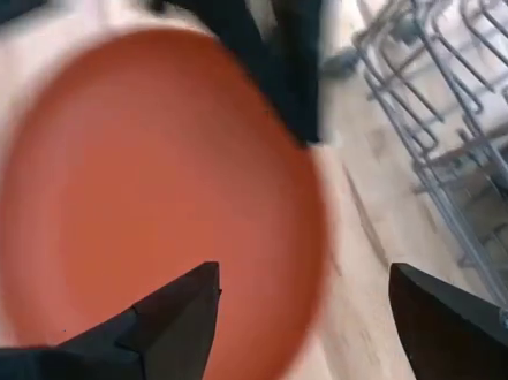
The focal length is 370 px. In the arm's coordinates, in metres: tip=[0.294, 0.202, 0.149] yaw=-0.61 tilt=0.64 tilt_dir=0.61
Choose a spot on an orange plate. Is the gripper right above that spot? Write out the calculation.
Orange plate: pixel (161, 182)
Where the gripper would land: (228, 286)
Offset right in the image ~ -0.049 m
Offset up in the image ~ 0.066 m
Image right, in the arm's axes = (cos(yaw), sin(yaw)) = (cos(-0.61), sin(-0.61)) = (0.820, -0.573)
Image up, in the arm's axes = (-sin(yaw), cos(yaw)) = (0.573, 0.820)
Move = offset right * image right + offset up * image up = -0.049 * (0.820, -0.573) + 0.066 * (0.573, 0.820) = (-0.002, 0.082) m
Target = tip + move = (0.294, 0.202) + (-0.002, 0.082) = (0.292, 0.284) m
Length of the move = sqrt((-0.002)**2 + 0.082**2) = 0.082 m
Lined up (within 0.02 m)? 0.082 >= 0.02, so no
